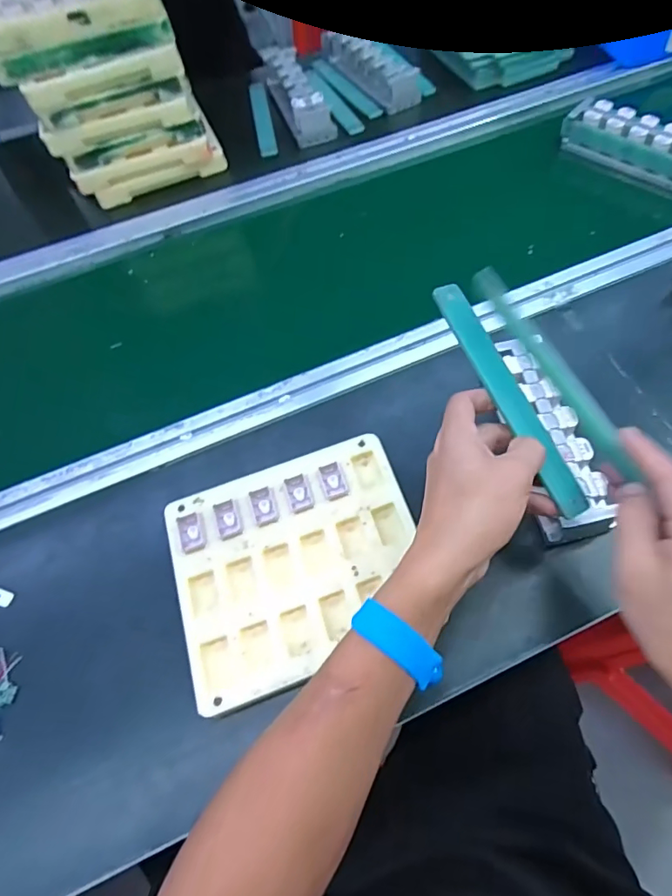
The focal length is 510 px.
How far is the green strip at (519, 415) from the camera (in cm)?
37.8
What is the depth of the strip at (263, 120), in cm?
77.5
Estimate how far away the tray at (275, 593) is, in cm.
42.9
